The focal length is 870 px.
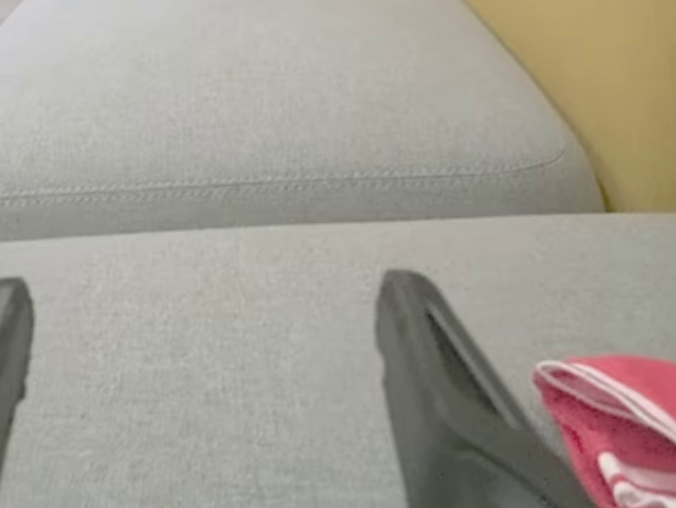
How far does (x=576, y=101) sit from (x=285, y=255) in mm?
394

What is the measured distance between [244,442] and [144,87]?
0.449 m

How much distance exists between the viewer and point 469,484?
0.083m

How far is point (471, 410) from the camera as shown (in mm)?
87

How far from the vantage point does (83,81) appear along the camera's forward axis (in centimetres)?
70.3

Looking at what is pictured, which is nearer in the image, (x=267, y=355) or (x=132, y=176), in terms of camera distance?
(x=267, y=355)

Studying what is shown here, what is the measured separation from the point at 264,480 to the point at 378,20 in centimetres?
62.4

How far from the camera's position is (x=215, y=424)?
0.313 metres

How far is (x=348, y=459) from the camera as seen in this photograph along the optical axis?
0.988ft

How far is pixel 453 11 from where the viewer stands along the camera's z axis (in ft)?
2.995

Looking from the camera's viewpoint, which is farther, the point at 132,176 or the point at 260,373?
the point at 132,176

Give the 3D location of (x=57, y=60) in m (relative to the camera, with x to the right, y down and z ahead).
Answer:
(-0.251, -0.174, 0.745)

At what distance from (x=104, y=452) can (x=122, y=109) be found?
1.367 feet

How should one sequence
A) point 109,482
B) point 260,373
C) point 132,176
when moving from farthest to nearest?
1. point 132,176
2. point 260,373
3. point 109,482

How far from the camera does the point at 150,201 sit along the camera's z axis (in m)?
0.597

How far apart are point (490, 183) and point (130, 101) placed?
0.918 ft

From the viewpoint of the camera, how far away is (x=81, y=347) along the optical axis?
1.157 feet

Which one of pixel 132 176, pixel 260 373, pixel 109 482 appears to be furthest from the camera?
pixel 132 176

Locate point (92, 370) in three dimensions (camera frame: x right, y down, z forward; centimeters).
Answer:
(-9.8, 4.7, 33.6)

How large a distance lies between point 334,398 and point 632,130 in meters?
0.411

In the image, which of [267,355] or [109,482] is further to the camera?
[267,355]

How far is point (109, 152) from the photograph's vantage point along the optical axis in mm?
618

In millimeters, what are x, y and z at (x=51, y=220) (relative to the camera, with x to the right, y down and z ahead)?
(-202, -23, 591)
